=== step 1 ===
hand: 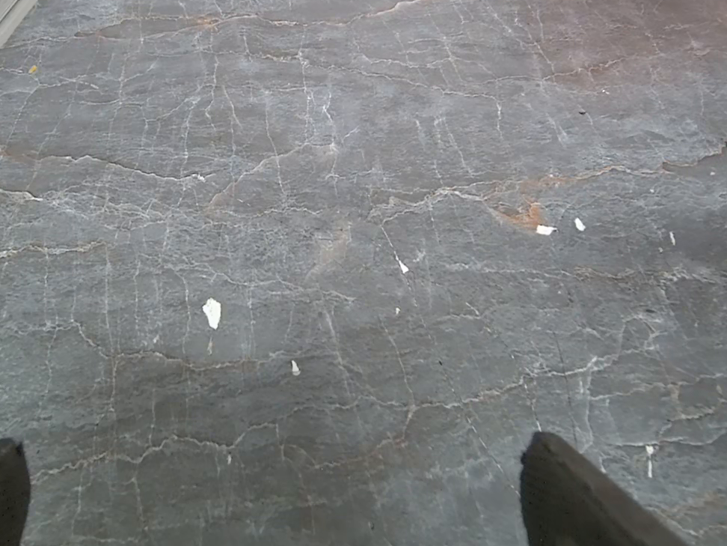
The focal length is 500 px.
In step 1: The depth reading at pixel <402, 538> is 6.0 inches.
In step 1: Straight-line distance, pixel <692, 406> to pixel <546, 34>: 6.9 inches.
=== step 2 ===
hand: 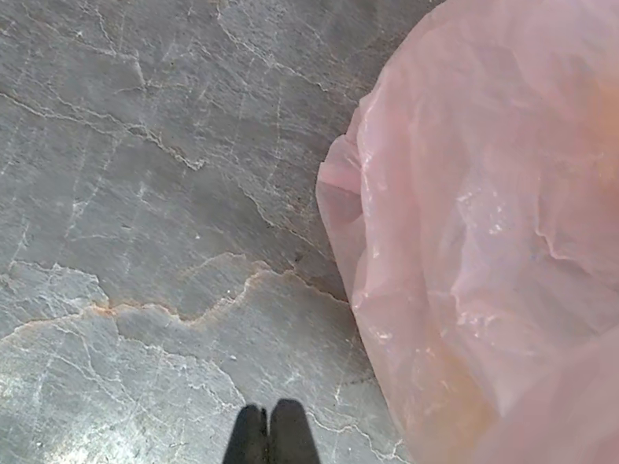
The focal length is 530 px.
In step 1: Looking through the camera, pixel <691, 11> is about 11.3 inches away.
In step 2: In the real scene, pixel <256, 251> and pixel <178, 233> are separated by 1.4 inches, point to point.
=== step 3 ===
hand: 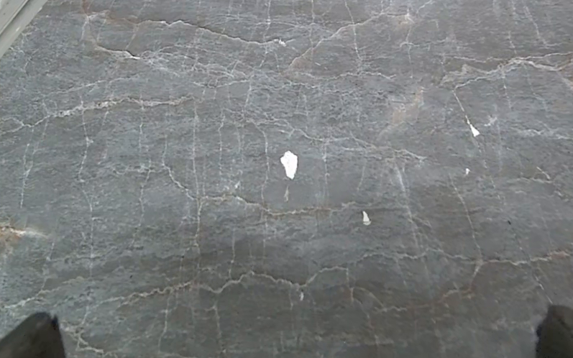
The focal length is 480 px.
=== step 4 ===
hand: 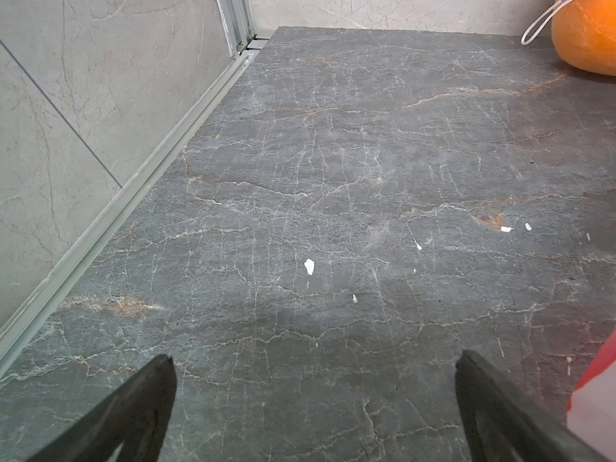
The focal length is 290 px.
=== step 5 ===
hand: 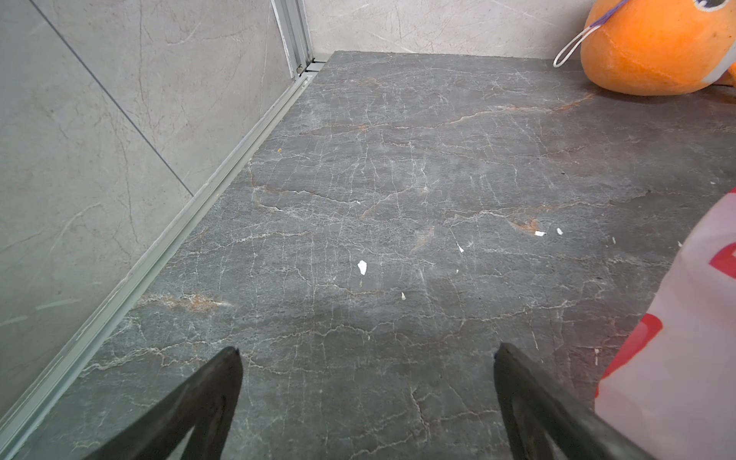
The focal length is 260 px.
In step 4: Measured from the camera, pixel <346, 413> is 5.5 inches away.
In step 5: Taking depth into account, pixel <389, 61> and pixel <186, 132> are 11.0 inches apart.
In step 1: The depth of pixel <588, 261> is 8.0 inches.
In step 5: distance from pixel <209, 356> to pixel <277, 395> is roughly 2.0 inches
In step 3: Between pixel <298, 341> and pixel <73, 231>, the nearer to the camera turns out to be pixel <298, 341>.
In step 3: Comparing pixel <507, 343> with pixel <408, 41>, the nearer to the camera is pixel <507, 343>.
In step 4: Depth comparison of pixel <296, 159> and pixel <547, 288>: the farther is pixel <296, 159>.
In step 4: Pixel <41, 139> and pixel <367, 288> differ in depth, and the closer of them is pixel <367, 288>.
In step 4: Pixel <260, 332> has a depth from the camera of 6.5 inches.
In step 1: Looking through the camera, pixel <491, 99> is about 9.4 inches away.
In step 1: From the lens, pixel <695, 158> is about 9.2 inches away.
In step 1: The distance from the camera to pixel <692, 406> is 7.2 inches.
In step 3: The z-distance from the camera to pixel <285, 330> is 6.3 inches.
